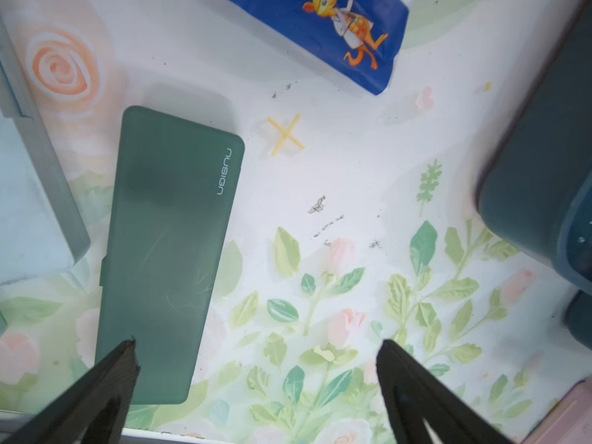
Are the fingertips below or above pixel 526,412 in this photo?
In the photo, the fingertips are above pixel 526,412.
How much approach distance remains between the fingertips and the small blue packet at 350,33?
Close to 4.4in.
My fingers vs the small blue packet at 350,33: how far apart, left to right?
2.1in to the right to line up with the small blue packet at 350,33.
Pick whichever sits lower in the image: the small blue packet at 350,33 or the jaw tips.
The jaw tips are lower in the image.
